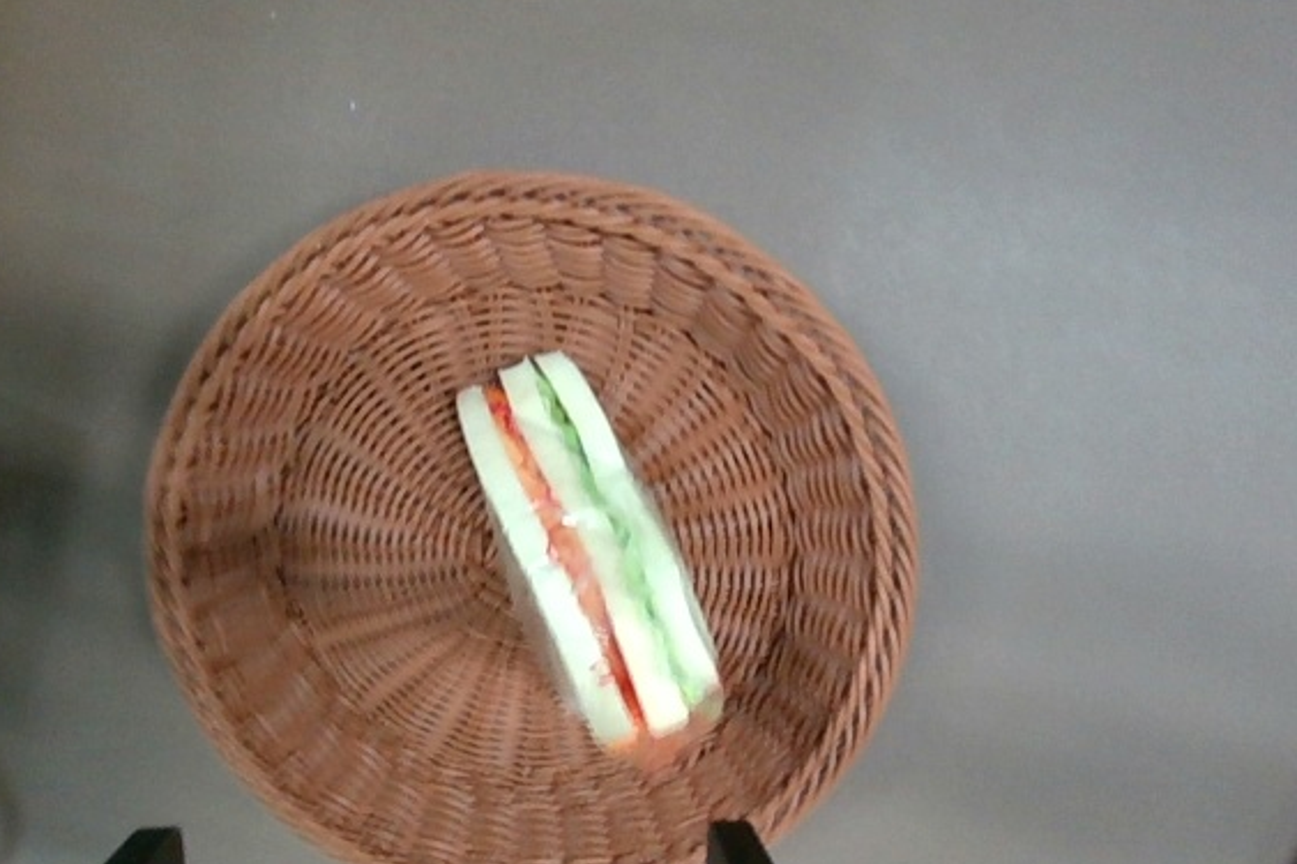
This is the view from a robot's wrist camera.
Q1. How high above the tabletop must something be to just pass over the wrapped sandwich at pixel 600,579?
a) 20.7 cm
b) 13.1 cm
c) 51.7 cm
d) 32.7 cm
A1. b

